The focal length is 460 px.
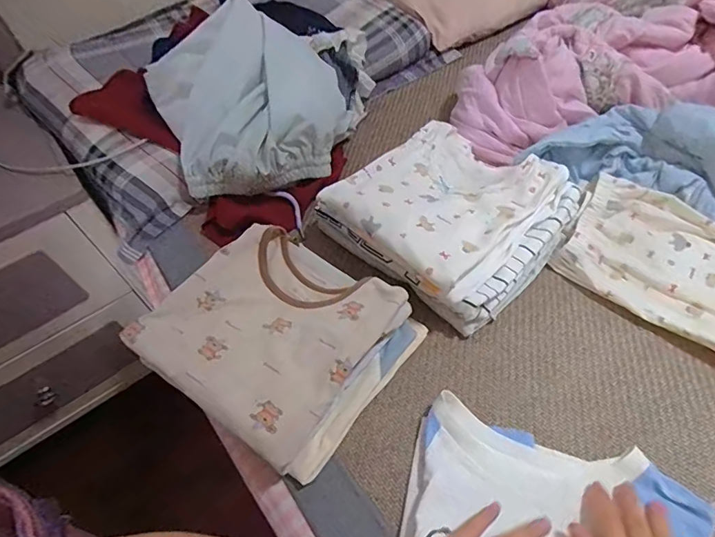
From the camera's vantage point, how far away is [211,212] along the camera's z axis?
692 mm

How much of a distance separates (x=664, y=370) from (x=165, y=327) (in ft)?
1.81

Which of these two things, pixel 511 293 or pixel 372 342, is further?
pixel 511 293

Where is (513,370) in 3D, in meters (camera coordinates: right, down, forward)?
(0.175, 0.114, 0.498)

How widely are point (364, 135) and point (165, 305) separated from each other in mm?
466

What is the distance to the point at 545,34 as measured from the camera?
2.296ft

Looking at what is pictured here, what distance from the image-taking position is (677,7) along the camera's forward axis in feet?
2.67

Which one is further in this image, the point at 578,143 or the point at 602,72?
the point at 602,72

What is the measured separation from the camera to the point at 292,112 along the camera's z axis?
0.66 meters

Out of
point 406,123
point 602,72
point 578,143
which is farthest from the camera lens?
point 406,123

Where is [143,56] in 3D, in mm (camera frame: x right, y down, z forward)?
(-436, -435, 985)

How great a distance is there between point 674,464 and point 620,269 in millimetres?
229

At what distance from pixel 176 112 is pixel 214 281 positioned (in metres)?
0.30

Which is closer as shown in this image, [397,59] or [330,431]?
[330,431]

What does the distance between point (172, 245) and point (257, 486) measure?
37.5 cm

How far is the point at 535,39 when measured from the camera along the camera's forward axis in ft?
2.29

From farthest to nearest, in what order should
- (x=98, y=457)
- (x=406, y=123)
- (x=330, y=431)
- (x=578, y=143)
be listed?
(x=98, y=457) → (x=406, y=123) → (x=578, y=143) → (x=330, y=431)

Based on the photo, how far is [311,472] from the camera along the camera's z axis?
44.9 centimetres

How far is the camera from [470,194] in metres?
0.59

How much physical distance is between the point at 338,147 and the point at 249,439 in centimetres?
51.3

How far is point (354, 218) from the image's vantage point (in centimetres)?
55.7

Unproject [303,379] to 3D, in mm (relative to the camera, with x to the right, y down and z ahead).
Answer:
(-52, 109, 450)

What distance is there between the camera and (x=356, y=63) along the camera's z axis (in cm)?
86.0
